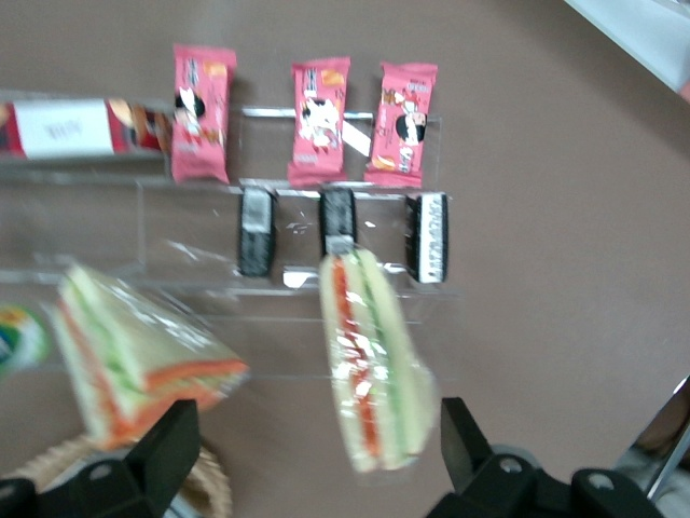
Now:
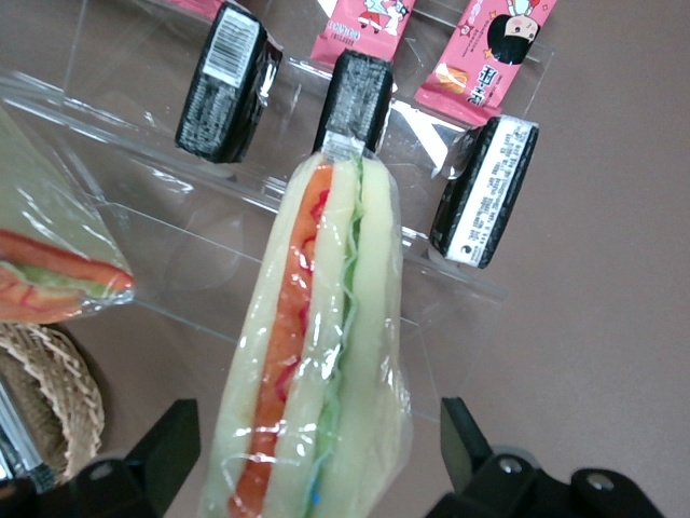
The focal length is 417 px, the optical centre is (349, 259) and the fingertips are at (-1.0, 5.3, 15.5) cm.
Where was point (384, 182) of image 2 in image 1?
[373, 260]
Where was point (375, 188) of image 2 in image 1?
[369, 265]
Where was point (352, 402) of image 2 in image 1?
[403, 381]
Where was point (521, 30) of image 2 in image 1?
[416, 121]
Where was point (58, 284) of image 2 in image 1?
[212, 381]
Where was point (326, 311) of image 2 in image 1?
[371, 342]
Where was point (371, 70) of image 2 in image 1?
[340, 194]
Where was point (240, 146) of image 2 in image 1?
[275, 260]
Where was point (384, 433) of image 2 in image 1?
[424, 392]
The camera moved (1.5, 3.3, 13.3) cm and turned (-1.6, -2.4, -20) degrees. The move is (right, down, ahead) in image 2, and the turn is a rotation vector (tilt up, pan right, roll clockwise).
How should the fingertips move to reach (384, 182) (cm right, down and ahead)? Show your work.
Match in image 1: (373, 260)
Lens distortion: small
With the camera's turn undone = (373, 260) rotated by (1.6, 2.4, 20) degrees = (390, 260)
Shift in y = 260 - 182 = 78 px
Pixels from centre = 260 - 259 = 1 px
Depth = (focal length · move down - pixels from centre · move ahead) / shift = (417 · 3.3 - 1 · 13.3) / 78 = (1376.1 - 13.3) / 78 = 1362.8 / 78 = 17.5 cm
Right of the camera = (x - centre x) · depth / focal length = (384 - 349) · 17.5 / 417 = 1.5 cm
Down from the camera = (y - centre y) · depth / focal length = (182 - 259) · 17.5 / 417 = -3.2 cm
From the fingertips = (right, down, depth) - fingertips = (1.5, -3.2, 17.5) - (-1.0, 5.3, 15.5) = (2.5, -8.5, 2.0) cm
Between the fingers? no
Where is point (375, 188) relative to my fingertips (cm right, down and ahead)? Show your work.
Match in image 1: (369, 265)
Lens distortion: small
With the camera's turn undone = (369, 265) rotated by (1.6, 2.4, 20) degrees = (385, 263)
Shift in y = 263 - 188 = 75 px
Pixels from centre = 263 - 259 = 4 px
Depth = (focal length · move down - pixels from centre · move ahead) / shift = (417 · 3.3 - 4 · 13.3) / 75 = (1376.1 - 53.2) / 75 = 1322.9 / 75 = 17.6 cm
Right of the camera = (x - centre x) · depth / focal length = (375 - 349) · 17.6 / 417 = 1.1 cm
Down from the camera = (y - centre y) · depth / focal length = (188 - 259) · 17.6 / 417 = -3.0 cm
From the fingertips = (right, down, depth) - fingertips = (1.1, -3.0, 17.6) - (-1.0, 5.3, 15.5) = (2.1, -8.3, 2.1) cm
Between the fingers? no
